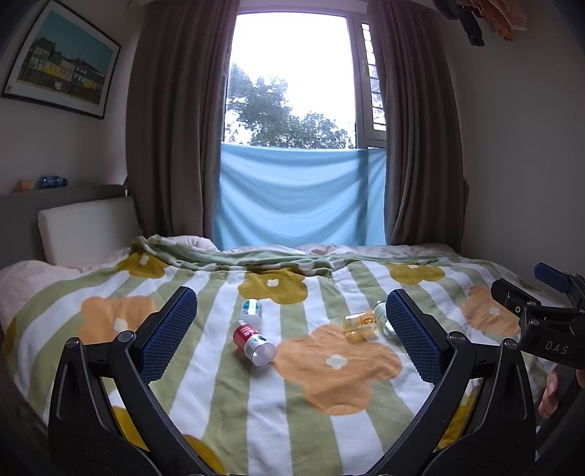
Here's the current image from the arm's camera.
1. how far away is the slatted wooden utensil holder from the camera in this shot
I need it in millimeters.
not in view
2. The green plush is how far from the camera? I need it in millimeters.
no green plush in this image
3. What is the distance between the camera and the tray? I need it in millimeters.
can't see any tray
